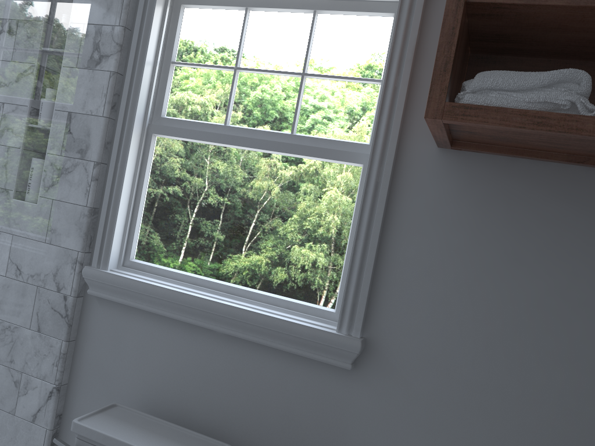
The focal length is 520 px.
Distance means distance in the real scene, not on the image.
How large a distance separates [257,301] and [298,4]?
0.98 metres

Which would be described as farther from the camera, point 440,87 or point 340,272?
point 340,272

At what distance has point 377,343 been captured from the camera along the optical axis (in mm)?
1496

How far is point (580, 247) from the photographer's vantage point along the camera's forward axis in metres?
1.33

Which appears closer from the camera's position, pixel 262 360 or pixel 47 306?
pixel 262 360

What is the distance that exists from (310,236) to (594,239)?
41.4 ft

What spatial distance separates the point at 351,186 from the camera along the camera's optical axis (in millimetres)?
14060

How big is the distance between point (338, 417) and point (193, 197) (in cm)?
1284

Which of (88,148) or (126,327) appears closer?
(126,327)

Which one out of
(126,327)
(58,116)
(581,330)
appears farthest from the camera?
(58,116)

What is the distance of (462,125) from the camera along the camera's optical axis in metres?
1.13

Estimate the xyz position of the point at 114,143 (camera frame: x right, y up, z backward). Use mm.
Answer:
(-644, 282, -1816)

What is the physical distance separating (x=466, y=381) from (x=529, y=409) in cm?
17

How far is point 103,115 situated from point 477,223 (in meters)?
1.31

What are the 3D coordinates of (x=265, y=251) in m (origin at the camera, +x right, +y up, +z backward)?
(-0.85, -0.77, -13.86)

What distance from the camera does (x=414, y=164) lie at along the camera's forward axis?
1.48 m

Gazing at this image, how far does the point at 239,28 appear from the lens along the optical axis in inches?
580

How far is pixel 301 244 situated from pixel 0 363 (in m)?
10.4

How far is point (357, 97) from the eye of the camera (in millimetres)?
14519

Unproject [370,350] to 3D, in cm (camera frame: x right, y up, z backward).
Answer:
(21, -37, -150)

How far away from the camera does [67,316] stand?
6.01ft

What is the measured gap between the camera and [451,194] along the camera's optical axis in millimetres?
1444

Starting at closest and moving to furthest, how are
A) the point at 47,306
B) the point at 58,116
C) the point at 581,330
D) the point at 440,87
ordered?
the point at 440,87
the point at 581,330
the point at 47,306
the point at 58,116
